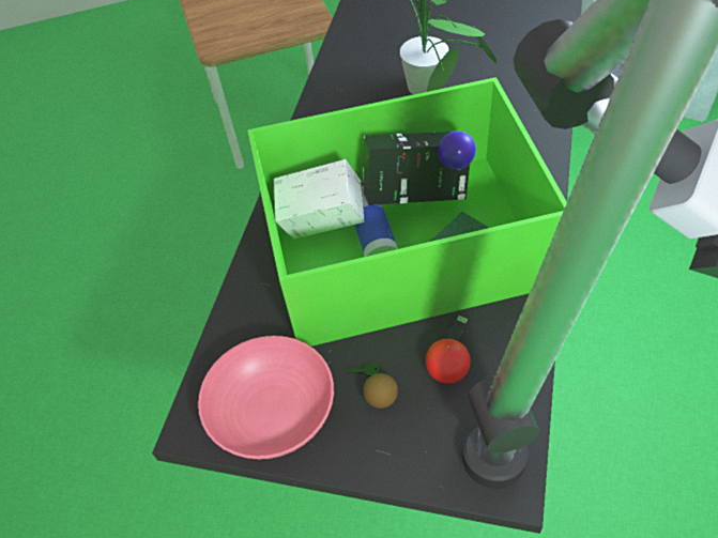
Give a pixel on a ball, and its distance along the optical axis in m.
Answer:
(457, 150), 1.037 m

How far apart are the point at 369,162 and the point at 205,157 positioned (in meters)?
1.624

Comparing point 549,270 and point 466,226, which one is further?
point 466,226

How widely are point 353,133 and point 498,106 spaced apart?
0.767ft

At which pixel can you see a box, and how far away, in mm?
[409, 170], 1101 mm

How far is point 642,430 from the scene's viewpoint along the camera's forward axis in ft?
5.992

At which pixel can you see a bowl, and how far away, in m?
[265, 397], 0.996 m

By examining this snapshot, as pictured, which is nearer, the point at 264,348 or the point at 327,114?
the point at 264,348

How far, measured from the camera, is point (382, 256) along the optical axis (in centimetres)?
92.2

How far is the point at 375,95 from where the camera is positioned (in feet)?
4.536

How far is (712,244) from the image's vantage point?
639 millimetres

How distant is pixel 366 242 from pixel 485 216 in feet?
0.708

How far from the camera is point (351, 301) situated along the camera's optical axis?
3.219 feet

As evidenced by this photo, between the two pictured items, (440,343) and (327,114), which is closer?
(440,343)

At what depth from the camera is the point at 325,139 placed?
113.4 cm

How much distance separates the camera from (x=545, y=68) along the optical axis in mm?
581

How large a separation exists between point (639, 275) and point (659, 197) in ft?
5.190

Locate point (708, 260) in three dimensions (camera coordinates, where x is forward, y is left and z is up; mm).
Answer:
(640, -320, 8)

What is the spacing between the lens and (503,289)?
104.9cm

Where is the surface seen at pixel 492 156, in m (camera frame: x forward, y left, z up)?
(1.212, -0.230, 0.193)

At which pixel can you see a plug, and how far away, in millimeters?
[457,328], 1036 millimeters
